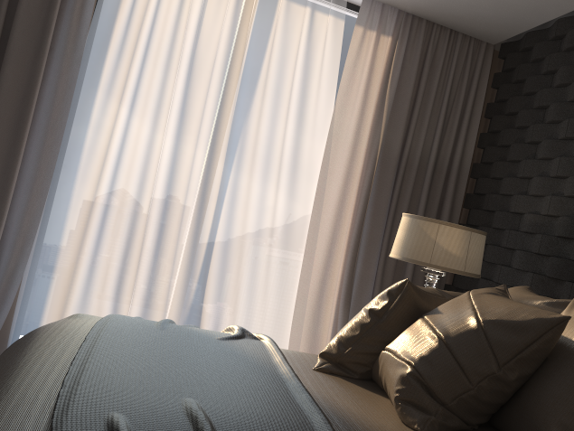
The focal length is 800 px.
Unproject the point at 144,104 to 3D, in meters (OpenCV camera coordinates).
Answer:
(-0.77, -0.61, 4.53)

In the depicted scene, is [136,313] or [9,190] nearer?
[9,190]

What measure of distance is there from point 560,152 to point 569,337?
1.96 metres

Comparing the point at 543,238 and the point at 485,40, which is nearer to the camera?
the point at 543,238

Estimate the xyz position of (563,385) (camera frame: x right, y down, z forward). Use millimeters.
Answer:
(731, 452, 2035)

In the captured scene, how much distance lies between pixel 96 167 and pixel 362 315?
2270mm

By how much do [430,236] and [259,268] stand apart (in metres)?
1.40

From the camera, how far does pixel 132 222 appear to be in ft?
14.9

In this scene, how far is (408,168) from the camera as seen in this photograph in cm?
501

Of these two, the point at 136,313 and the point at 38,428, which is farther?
the point at 136,313

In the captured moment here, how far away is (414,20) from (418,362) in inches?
128

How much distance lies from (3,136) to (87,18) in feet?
2.49

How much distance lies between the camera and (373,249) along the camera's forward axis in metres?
4.91

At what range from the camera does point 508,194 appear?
4393mm

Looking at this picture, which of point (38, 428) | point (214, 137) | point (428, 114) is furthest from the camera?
point (428, 114)

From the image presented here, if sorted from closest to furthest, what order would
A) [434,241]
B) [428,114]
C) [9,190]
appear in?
1. [434,241]
2. [9,190]
3. [428,114]

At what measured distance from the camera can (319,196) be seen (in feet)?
15.9

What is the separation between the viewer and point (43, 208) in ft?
14.3

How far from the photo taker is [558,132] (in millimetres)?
3984

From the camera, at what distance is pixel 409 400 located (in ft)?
7.05

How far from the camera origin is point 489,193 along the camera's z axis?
4626 millimetres

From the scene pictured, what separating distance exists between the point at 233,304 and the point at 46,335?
2.22 metres

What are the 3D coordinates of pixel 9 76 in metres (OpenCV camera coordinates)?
(-1.38, -0.70, 4.23)
